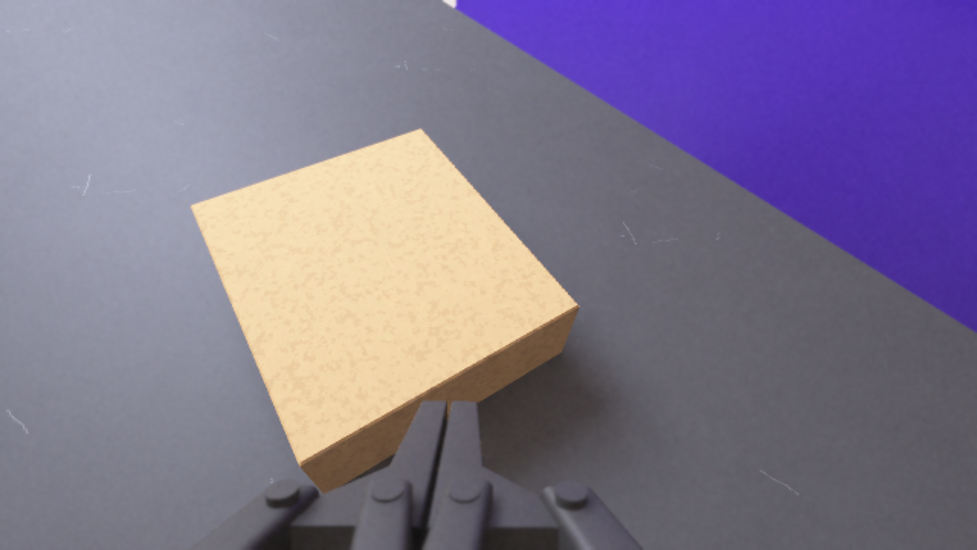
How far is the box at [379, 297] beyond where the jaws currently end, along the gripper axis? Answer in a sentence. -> The box at [379, 297] lies ahead of the gripper tips, along the gripper axis, by 79 millimeters.
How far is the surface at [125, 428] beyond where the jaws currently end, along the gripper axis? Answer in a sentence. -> The surface at [125, 428] lies ahead of the gripper tips, along the gripper axis, by 70 millimeters.
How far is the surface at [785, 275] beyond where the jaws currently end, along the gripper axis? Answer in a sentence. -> The surface at [785, 275] lies ahead of the gripper tips, along the gripper axis, by 153 millimeters.
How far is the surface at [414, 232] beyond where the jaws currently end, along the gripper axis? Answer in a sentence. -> The surface at [414, 232] lies ahead of the gripper tips, along the gripper axis, by 104 millimeters.
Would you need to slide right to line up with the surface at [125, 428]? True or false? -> false
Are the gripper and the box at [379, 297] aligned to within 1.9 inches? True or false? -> true
